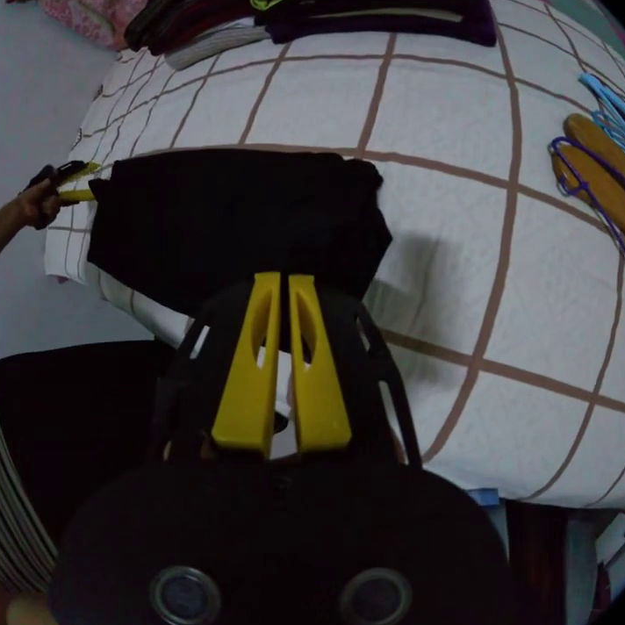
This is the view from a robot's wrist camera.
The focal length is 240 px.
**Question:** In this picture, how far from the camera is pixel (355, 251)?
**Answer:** It's about 36.1 centimetres away.

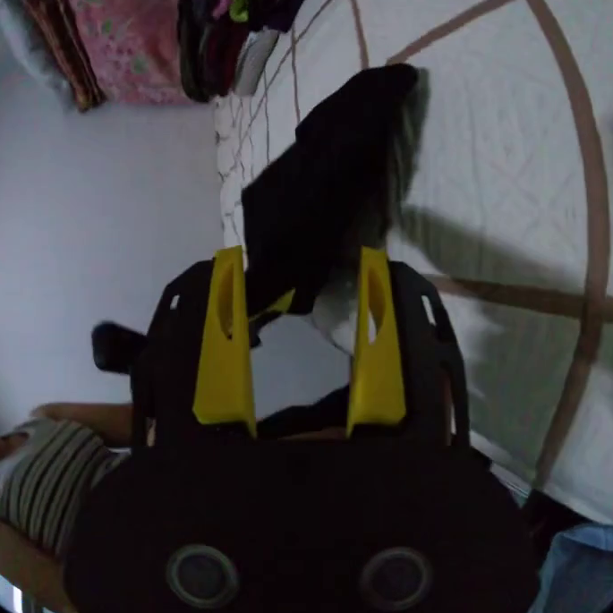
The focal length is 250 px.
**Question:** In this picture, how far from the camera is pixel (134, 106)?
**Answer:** It's about 131.1 centimetres away.

